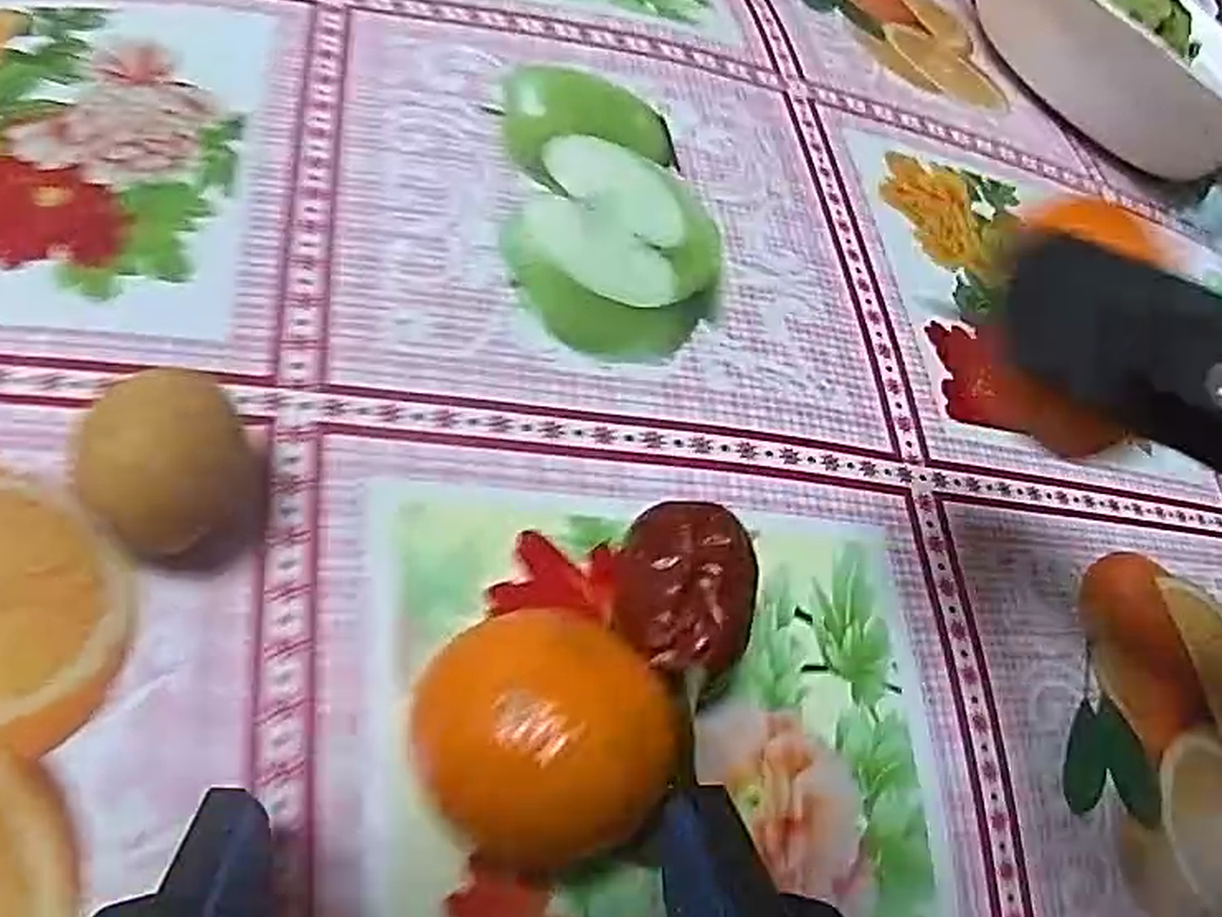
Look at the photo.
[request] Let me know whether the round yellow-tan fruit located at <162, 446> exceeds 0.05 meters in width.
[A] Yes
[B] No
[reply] [B]
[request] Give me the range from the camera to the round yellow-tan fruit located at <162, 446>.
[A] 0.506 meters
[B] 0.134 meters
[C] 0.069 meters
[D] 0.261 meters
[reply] [B]
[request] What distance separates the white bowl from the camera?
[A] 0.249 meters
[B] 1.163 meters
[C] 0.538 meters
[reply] [A]
